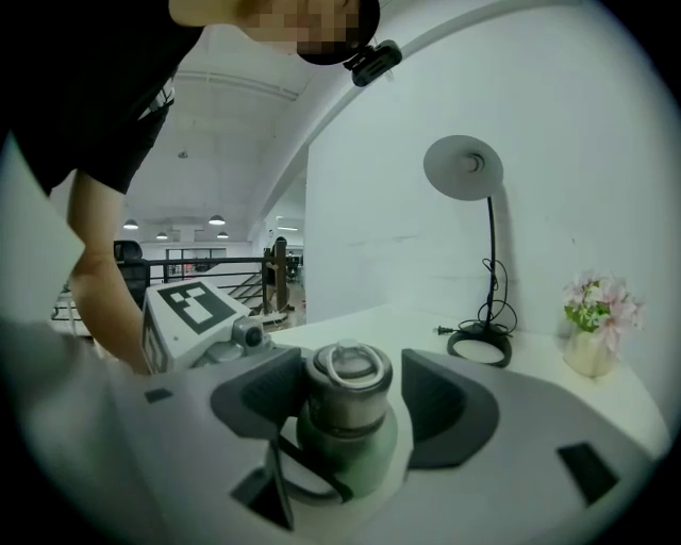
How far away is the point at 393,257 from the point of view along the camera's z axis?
2.193 feet

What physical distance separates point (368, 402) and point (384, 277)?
663 mm

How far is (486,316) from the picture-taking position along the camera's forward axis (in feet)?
1.08

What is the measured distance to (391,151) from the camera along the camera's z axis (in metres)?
0.65

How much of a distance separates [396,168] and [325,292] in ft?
2.93

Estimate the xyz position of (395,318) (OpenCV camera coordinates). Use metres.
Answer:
(0.166, 0.159, 0.496)

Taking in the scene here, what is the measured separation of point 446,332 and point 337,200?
95.0 centimetres

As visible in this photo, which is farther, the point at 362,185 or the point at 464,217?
the point at 362,185

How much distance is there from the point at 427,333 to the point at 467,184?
0.36 m

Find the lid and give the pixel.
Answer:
(348, 372)

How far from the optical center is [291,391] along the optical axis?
0.237 feet

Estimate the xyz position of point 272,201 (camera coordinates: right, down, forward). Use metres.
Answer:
(-1.520, -1.456, 3.107)

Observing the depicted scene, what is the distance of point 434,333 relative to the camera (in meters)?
0.37

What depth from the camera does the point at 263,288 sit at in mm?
2558

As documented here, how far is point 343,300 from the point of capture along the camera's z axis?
38.24 inches

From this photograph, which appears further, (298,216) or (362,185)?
(298,216)

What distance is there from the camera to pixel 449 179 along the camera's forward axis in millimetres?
260

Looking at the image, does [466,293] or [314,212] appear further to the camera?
[314,212]
